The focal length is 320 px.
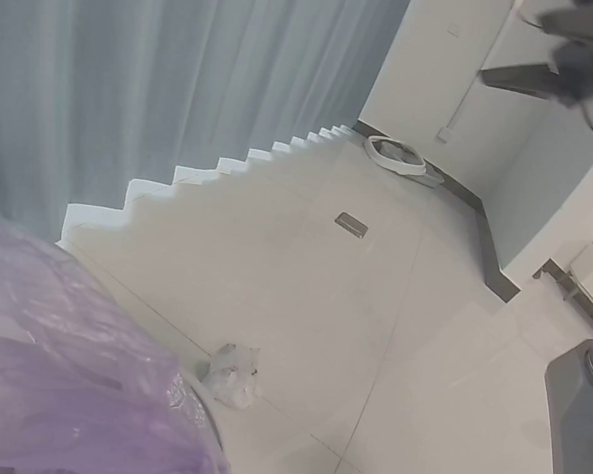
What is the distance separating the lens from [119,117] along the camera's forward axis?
0.605m

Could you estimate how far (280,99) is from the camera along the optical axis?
1255 mm

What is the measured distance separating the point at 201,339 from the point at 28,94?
0.542 metres

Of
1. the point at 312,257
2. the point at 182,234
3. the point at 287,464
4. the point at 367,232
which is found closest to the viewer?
the point at 287,464

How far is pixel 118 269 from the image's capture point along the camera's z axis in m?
0.629

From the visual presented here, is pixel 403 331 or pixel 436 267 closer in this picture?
pixel 403 331

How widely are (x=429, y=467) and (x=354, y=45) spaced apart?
1749 mm

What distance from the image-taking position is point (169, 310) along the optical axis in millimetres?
608

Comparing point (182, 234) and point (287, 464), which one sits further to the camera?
point (182, 234)

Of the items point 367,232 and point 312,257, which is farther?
point 367,232

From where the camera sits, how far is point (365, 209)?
1395 millimetres

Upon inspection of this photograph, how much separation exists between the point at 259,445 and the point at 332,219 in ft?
2.794

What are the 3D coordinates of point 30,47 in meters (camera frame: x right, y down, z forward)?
(-0.362, -0.316, 0.356)

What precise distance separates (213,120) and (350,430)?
0.900m

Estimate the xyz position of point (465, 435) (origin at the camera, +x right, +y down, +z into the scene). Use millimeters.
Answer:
(460, 461, 707)

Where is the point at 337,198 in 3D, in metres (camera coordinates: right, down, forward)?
(0.167, -0.158, 1.363)

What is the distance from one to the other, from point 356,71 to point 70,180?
1.649 m

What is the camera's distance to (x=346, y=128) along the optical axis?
2.313 m

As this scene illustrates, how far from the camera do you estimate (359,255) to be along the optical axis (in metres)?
1.089

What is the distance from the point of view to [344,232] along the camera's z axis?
1.164 meters

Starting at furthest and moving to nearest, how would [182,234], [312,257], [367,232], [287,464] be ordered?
[367,232]
[312,257]
[182,234]
[287,464]

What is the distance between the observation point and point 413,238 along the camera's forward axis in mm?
1396

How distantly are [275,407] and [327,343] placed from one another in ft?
0.732
